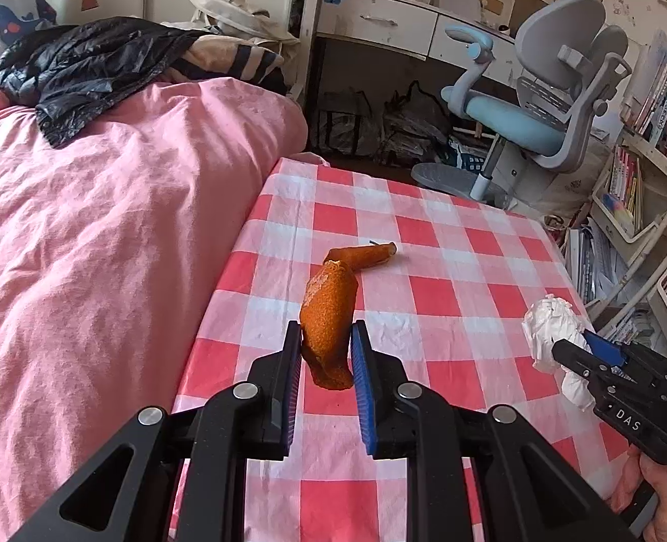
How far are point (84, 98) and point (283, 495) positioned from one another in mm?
616

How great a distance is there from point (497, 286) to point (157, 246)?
15.58 inches

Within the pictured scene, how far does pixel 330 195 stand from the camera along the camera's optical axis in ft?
1.409

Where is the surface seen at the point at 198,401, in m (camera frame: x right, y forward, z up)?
(-0.102, 0.210, -0.101)

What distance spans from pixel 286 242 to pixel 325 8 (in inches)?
37.93

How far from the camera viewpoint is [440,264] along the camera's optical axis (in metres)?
0.379

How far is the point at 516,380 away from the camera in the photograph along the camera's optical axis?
0.276 meters

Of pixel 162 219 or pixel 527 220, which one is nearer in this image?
pixel 162 219

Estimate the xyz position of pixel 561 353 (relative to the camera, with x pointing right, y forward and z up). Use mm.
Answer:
(174, 188, -65)

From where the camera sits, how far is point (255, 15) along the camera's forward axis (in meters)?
0.670

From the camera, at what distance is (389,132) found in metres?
1.364

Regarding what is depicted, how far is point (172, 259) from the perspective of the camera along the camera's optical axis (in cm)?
26.7

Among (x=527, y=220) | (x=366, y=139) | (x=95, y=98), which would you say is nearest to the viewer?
(x=95, y=98)

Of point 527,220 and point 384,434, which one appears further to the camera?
point 527,220

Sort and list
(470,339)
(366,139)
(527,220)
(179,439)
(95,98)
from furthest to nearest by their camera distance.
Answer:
(366,139), (527,220), (95,98), (470,339), (179,439)

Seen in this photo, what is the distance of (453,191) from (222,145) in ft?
2.792

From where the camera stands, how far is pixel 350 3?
0.777 meters

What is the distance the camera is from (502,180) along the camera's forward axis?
1140 millimetres

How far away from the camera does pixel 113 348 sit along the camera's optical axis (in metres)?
0.189

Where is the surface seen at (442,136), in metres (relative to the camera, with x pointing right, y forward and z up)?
(0.558, 1.416, 0.668)

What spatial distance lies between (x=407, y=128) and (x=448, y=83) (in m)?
0.424

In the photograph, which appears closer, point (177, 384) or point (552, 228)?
point (177, 384)
